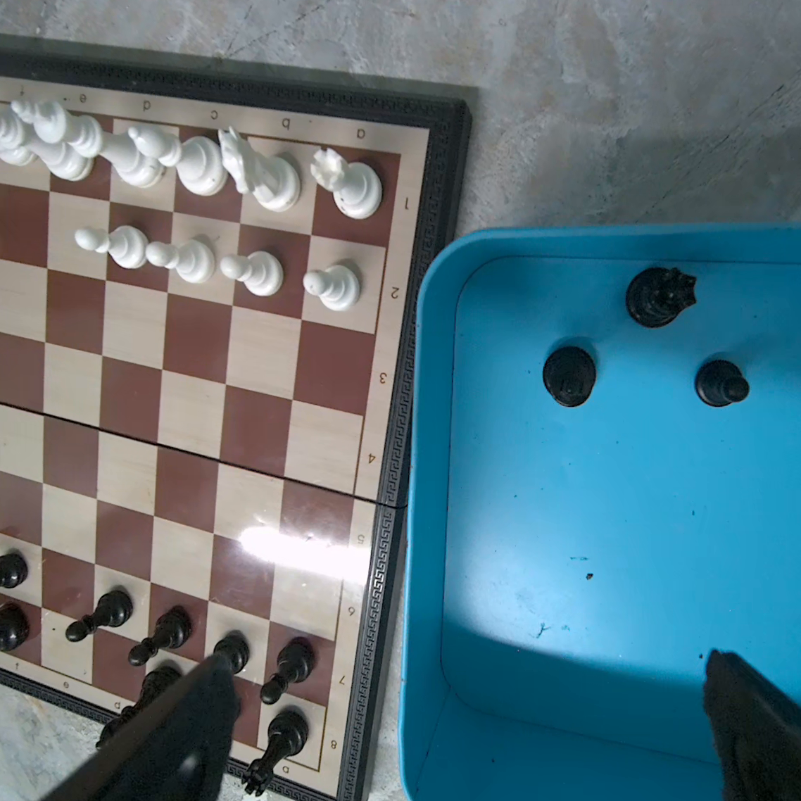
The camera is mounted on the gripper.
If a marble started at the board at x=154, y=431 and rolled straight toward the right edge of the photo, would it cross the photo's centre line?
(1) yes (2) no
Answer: 1
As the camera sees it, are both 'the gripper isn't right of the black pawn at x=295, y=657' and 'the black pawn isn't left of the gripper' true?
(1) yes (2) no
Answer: 2
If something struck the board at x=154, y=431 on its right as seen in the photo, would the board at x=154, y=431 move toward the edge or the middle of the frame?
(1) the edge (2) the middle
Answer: 1
